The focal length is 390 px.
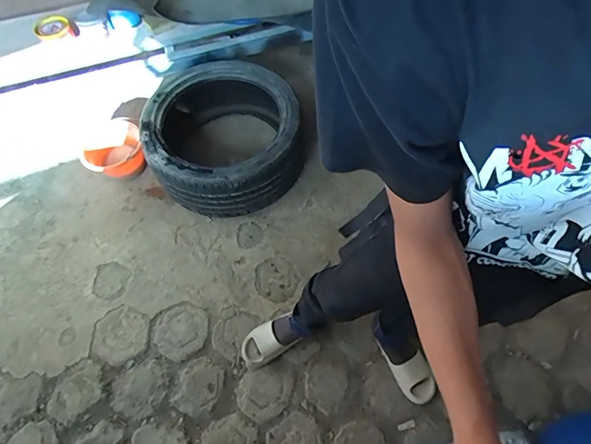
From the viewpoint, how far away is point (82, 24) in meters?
1.360

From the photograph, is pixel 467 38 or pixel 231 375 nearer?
pixel 467 38

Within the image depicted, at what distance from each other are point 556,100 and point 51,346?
5.164 ft

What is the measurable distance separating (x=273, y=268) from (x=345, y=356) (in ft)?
1.306

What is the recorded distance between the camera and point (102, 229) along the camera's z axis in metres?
1.543

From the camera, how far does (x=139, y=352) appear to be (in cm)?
134.4

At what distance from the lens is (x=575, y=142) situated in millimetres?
208

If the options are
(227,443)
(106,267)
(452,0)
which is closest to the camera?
(452,0)

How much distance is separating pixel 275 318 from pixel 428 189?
42.53 inches

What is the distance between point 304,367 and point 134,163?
3.318ft

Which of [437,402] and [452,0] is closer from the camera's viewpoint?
[452,0]

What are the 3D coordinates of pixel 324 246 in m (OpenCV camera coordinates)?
(0.107, 0.093, 1.477)

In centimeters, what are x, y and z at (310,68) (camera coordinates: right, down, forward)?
(6.5, -66.0, 170.2)

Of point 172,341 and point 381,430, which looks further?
point 172,341

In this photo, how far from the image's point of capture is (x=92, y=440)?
1212mm

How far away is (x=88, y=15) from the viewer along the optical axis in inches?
54.94

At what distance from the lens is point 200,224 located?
156.5cm

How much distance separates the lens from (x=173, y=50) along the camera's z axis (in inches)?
60.52

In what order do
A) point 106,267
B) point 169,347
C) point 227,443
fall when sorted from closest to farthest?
1. point 227,443
2. point 169,347
3. point 106,267

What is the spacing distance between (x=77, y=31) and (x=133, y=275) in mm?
882

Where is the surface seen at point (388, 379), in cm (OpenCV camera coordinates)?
(30.3, 51.2, 128.6)

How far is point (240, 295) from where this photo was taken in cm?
142.3

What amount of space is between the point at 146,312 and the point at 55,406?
383 mm
